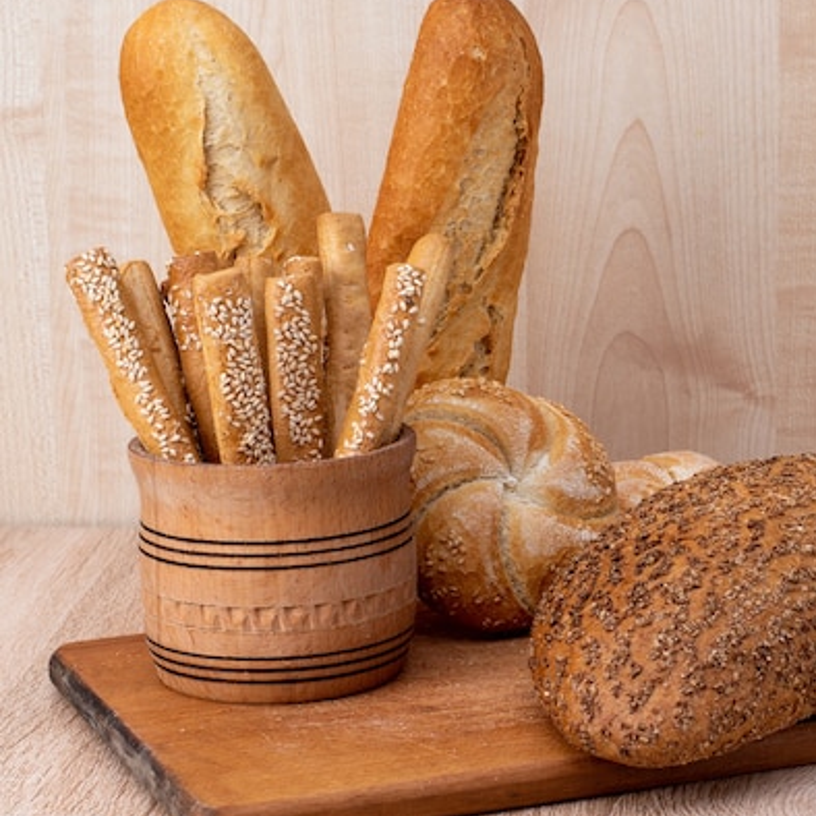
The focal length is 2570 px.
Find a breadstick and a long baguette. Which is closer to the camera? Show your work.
Breadstick: at (342, 309), depth ≈ 107.2 cm
Long baguette: at (464, 172), depth ≈ 118.0 cm
Compare the depths: 107.2 < 118.0
Closer to the camera: breadstick
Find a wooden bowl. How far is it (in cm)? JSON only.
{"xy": [278, 574], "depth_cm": 103.4}
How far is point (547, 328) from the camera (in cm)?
137.7
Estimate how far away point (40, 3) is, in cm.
134.6
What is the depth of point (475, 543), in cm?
112.0
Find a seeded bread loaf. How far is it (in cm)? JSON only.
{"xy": [771, 605], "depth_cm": 99.5}
